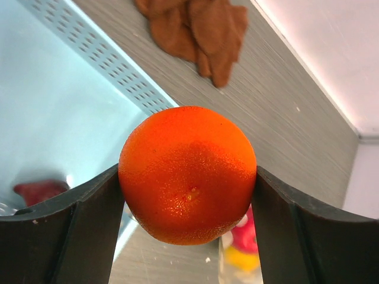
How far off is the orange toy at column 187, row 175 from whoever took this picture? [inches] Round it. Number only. 4
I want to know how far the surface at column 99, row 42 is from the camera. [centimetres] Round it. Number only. 25
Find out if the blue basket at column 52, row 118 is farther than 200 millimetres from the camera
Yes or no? yes
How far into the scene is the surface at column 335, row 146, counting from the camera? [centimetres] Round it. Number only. 71
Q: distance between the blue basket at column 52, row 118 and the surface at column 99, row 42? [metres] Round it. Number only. 0.11
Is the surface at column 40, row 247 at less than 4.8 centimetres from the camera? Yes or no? no
